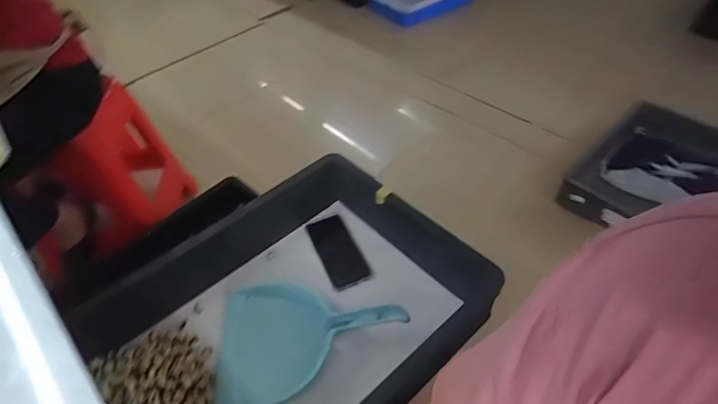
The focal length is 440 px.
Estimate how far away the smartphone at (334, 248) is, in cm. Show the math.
Opposite edges: (323, 218), (355, 284)
Real span parallel to the image plane: about 13.9 cm
Span in the image = sqrt((355 - 323)^2 + (284 - 218)^2) = 73 px
Depth = focal length * real span / span in the image = 440 * 13.9 / 73 = 83.8 cm
